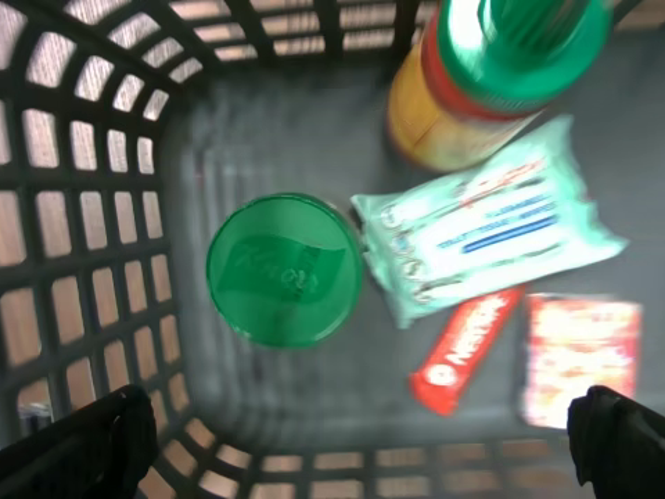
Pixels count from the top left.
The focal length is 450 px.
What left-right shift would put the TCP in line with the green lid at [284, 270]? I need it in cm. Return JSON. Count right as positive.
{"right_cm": -3.5}
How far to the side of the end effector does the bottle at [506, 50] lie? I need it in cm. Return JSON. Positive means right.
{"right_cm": 3.3}
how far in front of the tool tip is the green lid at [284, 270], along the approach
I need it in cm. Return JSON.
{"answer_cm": 9.2}
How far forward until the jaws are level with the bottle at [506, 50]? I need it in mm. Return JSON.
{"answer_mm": 45}
